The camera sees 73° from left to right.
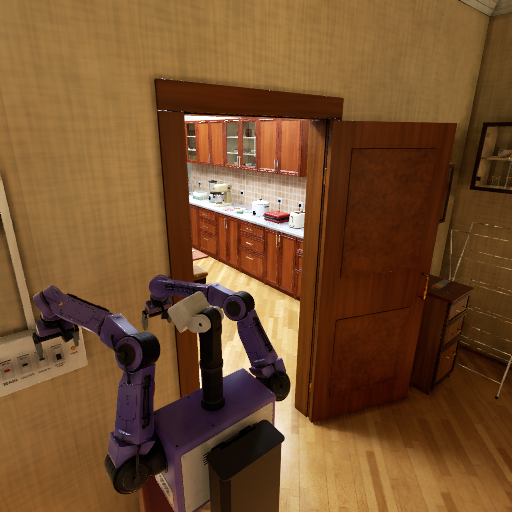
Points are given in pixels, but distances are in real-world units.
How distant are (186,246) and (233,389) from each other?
0.728 meters

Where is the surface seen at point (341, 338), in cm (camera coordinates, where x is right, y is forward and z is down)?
(59.1, 240.6, 57.0)

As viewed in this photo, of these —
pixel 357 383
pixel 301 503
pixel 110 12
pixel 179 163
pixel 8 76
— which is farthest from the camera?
pixel 357 383

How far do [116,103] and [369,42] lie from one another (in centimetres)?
153.1

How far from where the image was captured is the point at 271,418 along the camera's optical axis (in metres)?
1.049

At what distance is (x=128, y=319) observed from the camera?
150.7 cm

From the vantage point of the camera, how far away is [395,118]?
2.353m

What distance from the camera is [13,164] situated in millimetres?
1114

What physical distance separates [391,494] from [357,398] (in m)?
0.670

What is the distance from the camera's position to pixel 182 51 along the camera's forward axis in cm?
135.4

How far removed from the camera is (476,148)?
305.7cm

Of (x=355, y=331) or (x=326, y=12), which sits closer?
(x=326, y=12)

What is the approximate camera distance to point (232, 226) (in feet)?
17.320

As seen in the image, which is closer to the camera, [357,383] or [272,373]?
[272,373]

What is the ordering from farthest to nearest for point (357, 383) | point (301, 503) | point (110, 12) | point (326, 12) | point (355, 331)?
point (357, 383) > point (355, 331) > point (301, 503) > point (326, 12) > point (110, 12)

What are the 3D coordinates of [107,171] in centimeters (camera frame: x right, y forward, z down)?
(-55.3, 129.7, -31.5)

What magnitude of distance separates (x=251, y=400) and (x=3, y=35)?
128.9 cm

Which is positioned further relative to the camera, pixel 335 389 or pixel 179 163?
pixel 335 389

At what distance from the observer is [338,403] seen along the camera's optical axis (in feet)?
8.547

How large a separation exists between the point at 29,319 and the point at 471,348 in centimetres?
373.2

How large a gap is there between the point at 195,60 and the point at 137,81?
0.871ft

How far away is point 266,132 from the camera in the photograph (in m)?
4.652

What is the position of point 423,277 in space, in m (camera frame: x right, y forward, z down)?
(1.192, 2.477, 0.153)
